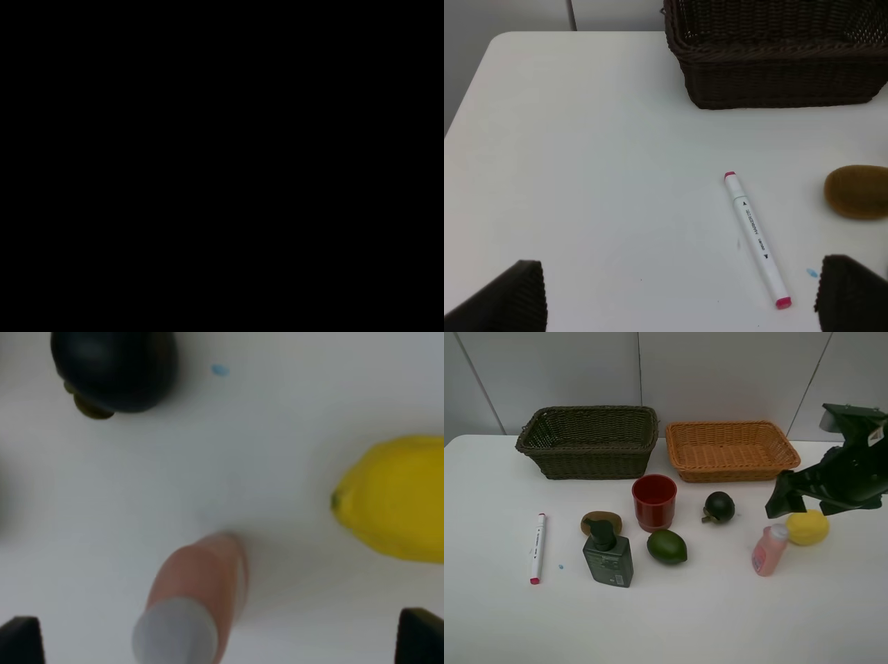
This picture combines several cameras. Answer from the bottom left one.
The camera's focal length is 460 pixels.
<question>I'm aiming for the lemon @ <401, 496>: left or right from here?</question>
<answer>Right.</answer>
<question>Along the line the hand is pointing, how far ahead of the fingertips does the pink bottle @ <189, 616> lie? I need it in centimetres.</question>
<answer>3.6 centimetres.</answer>
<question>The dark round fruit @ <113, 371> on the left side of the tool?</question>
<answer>Yes.</answer>
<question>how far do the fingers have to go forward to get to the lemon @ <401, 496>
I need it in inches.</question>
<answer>3.7 inches.</answer>
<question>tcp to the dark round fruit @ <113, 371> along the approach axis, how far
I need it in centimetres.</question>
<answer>12.1 centimetres.</answer>
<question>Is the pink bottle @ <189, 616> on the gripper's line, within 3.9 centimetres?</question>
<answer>Yes.</answer>
